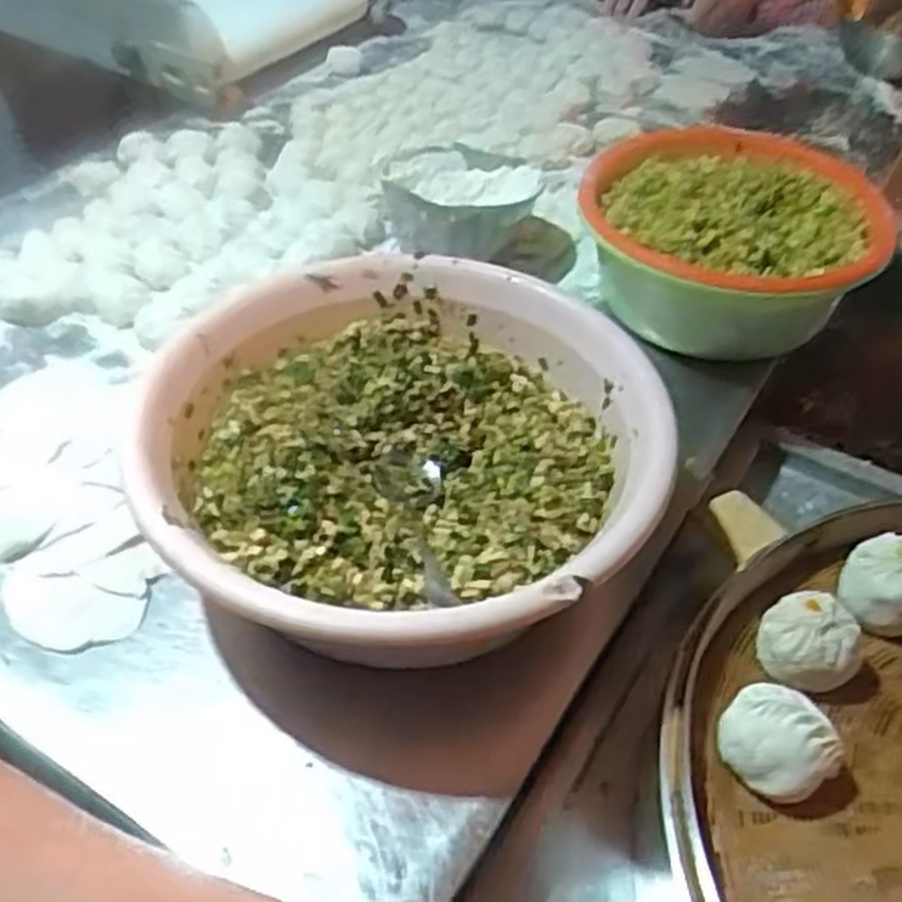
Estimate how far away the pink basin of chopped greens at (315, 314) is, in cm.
63.7
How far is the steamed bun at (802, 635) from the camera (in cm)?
59.7
